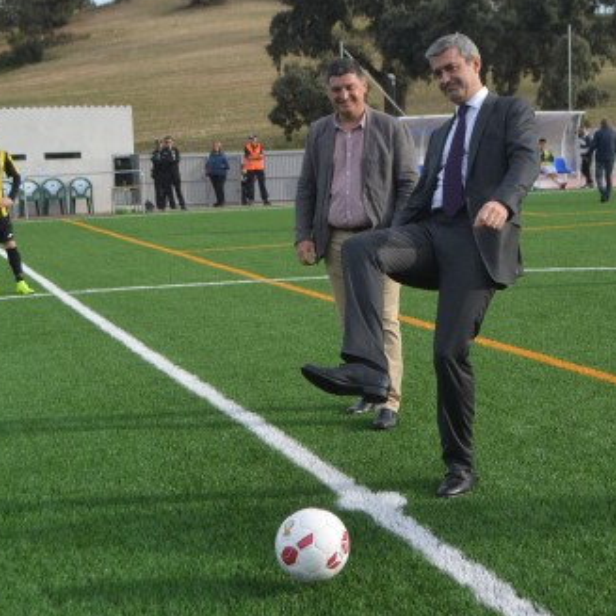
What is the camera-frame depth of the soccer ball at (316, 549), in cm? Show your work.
Opposite edges: (273, 546), (351, 546)
Real span parallel to the image plane: about 25.2 cm
Apparent span = 351 - 273 = 78 px
Focal length: about 1170 px
Depth = focal length * real span / apparent span = 1170 * 25.2 / 78 = 378.0 cm
